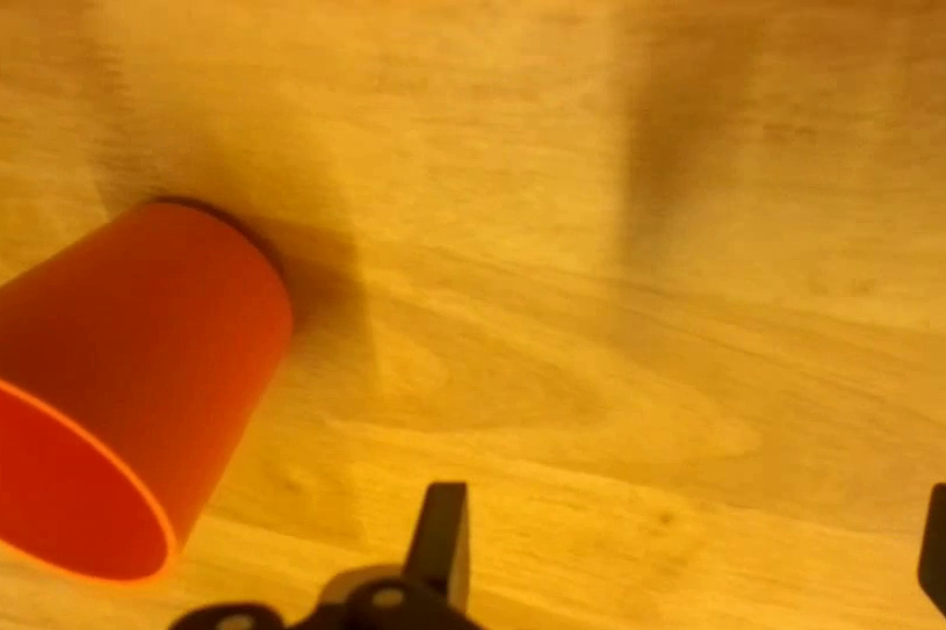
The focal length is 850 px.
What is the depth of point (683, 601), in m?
0.31
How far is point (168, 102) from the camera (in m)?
0.22
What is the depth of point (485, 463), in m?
0.29
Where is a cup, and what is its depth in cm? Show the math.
Pixel: (135, 347)
Edges: (28, 271), (190, 533)
Size in the image = sqrt((190 - 28)**2 + (533 - 271)**2) = 308 px
Actual size ~ 7.6 cm
Distance from the camera = focal length * actual size / size in the image = 850 * 7.6 / 308 = 21.0 cm
